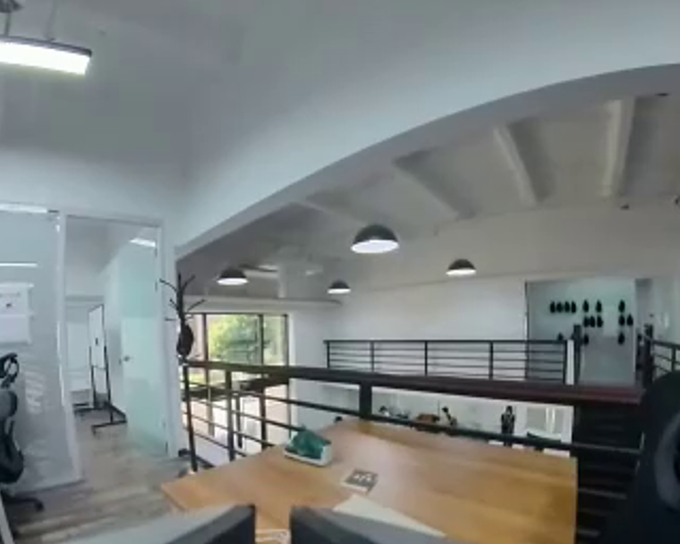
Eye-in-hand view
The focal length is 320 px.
Q: distance between the spot at <525, 217> and the spot at <277, 324>, in cm? A rough figure will do.
about 627 centimetres

How far does the spot at <525, 217> lie from the point of view of this shot, in cm? A rough figure will do.
about 619 centimetres

distance from camera to the spot at <341, 436>, in cm? A rough figure will do.
about 120 centimetres

am i right that the spot at <430, 332> is further from camera than the spot at <277, 324>
Write 1 for yes and 0 for no.
0

Looking at this photo, is the spot at <79, 222> or the spot at <540, 147> farther from where the picture was taken?
the spot at <540, 147>

Find the distance between the spot at <132, 239> and the camera. Use cm. A rough figure will do.
about 288 centimetres

